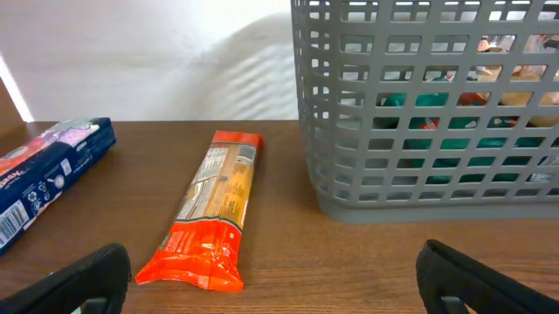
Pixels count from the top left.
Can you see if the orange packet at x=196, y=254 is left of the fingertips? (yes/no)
Yes

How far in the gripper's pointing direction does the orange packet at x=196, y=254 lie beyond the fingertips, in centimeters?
13 centimeters more.

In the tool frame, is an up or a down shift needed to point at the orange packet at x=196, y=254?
The gripper should go down.

